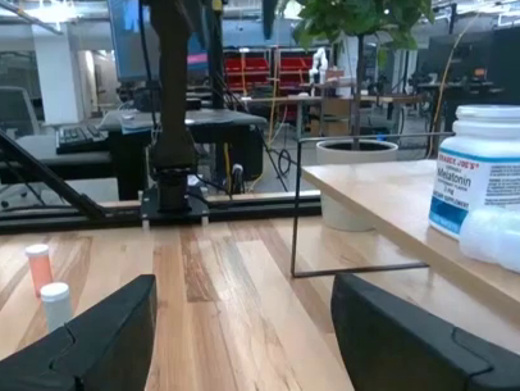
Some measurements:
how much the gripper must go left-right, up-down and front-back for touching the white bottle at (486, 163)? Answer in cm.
15.4 right; 0.3 up; 14.4 forward

